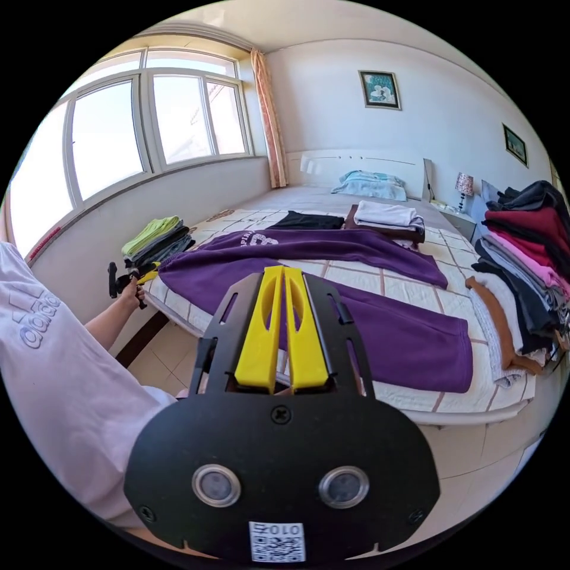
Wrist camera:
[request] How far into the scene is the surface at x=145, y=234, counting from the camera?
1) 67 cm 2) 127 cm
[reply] 1
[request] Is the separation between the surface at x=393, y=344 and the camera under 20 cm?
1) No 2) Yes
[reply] 1
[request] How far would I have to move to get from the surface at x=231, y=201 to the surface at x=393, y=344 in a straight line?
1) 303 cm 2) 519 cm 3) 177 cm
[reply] 3
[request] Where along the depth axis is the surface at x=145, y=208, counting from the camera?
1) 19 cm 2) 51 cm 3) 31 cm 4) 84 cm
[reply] 4
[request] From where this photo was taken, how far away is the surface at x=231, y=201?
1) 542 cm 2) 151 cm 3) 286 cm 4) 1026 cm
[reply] 2
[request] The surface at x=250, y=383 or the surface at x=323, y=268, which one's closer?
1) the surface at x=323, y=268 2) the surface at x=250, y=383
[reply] 2
